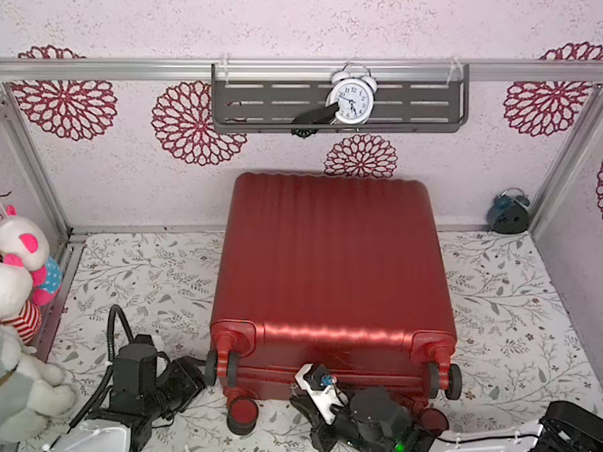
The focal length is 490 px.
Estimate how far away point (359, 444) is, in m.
0.736
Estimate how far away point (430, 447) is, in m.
0.667
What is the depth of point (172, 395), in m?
0.795
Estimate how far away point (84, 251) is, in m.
1.202
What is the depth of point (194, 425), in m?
0.918
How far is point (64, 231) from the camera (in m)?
1.251
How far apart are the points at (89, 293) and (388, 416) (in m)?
0.746
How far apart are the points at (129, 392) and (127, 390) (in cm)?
0.3
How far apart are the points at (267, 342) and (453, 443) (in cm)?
29.9
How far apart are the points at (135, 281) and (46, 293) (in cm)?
18.9
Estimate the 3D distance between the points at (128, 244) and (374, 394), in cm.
76.7
